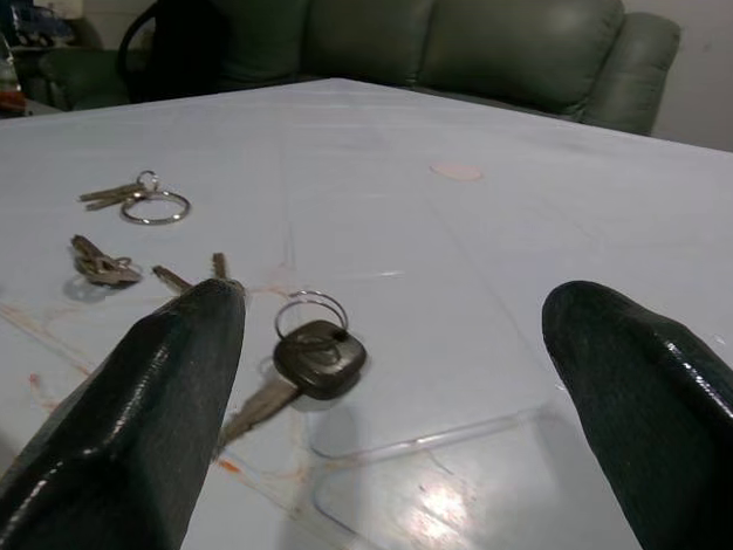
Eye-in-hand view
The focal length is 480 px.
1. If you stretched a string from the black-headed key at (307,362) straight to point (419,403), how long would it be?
~4.6cm
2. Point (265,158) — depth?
~41.5cm
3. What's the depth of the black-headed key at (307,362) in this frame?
~18.3cm
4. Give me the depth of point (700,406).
~6.2cm
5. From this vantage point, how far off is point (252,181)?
~35.8cm
